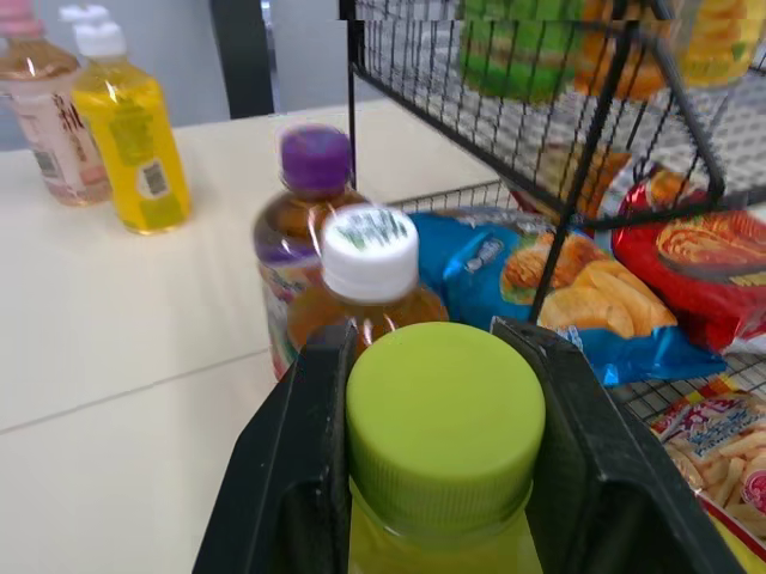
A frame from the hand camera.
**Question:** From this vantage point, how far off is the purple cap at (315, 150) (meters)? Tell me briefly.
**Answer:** Approximately 0.187 m.

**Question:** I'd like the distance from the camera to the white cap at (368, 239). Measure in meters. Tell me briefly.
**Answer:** Around 0.141 m.

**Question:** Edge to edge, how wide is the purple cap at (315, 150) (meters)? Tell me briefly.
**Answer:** That'd be about 0.028 m.

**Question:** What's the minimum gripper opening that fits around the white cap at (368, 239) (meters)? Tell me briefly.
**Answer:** 0.029 m wide.

